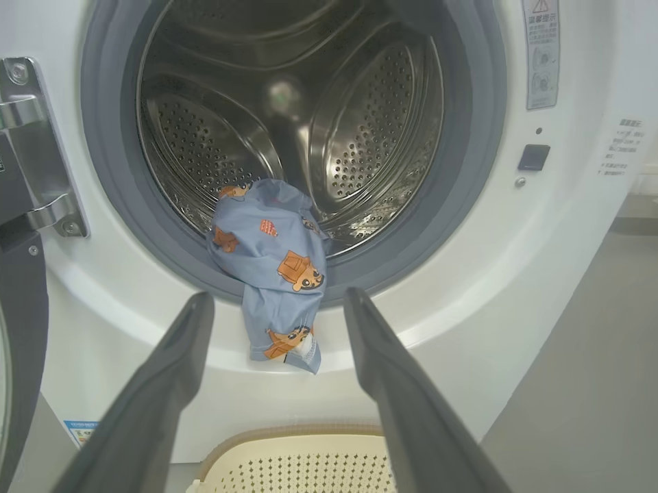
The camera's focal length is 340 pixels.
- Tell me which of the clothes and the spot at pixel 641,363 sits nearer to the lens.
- The clothes
